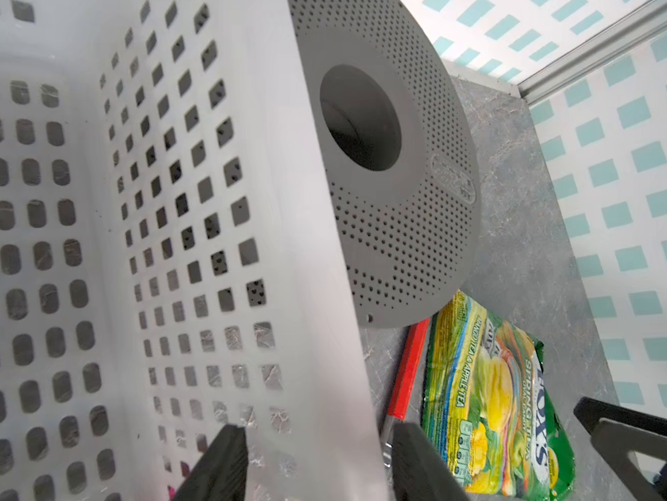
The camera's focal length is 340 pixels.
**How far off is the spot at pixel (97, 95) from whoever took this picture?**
6.0 inches.

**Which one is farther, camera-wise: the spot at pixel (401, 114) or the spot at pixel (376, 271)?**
The spot at pixel (401, 114).

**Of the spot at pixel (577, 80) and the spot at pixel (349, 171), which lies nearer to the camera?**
The spot at pixel (349, 171).

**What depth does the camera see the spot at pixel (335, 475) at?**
3.3 inches.

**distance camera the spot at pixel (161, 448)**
5.2 inches.

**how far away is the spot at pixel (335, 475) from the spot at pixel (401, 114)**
7.0 inches.

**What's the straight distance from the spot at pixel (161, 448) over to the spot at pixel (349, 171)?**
5.4 inches.

